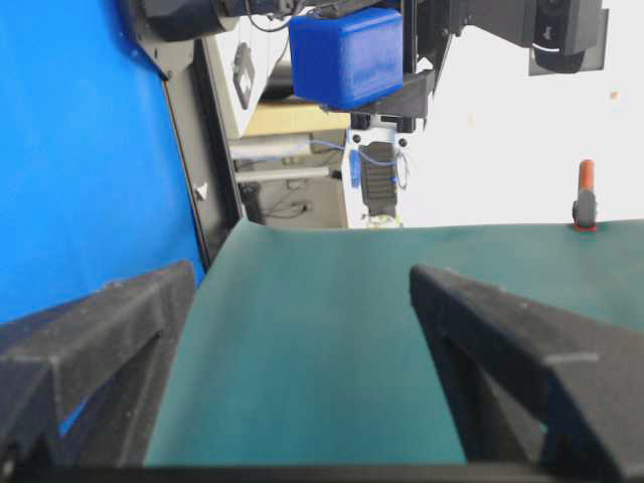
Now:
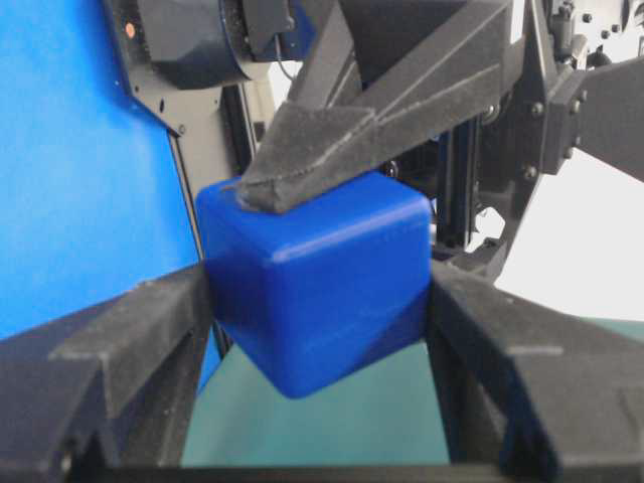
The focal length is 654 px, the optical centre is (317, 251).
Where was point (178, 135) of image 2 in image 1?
[167, 79]
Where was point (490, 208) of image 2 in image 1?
[424, 58]
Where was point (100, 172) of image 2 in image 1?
[116, 103]
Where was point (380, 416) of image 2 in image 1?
[342, 302]
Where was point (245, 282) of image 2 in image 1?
[326, 44]
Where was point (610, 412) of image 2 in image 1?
on the gripper
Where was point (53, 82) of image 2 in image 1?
[84, 27]
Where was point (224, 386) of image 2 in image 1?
[212, 292]
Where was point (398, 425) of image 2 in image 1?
[357, 306]
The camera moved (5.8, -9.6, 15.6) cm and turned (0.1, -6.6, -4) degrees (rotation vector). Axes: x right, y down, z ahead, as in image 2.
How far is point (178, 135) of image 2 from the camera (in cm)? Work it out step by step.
Same point in image 1: (167, 79)
Lens distortion: small
Corrected for the turn = (167, 79) rotated by (-0.1, 6.6, 4) degrees = (257, 76)
Parallax in x = 257 - 178 = 79 px
Pixels from centre = 257 - 317 = -60 px
Depth = (focal length × move right - pixels from centre × move ahead) / parallax = (654 × 5.8 - (-60) × 15.6) / 79 = (3793.2 - (-936)) / 79 = 4729.2 / 79 = 59.9 cm
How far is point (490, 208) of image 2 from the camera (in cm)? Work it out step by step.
Same point in image 1: (424, 58)
Lens distortion: small
Corrected for the turn = (424, 58) rotated by (-0.1, 6.6, 4) degrees = (517, 65)
Parallax in y = 65 - 208 = -143 px
Pixels from centre = 65 - 251 = -186 px
Depth = (focal length × move down - pixels from centre × move ahead) / parallax = (654 × (-9.6) - (-186) × 15.6) / (-143) = (-6278.4 - (-2901.6)) / (-143) = -3376.8 / (-143) = 23.6 cm
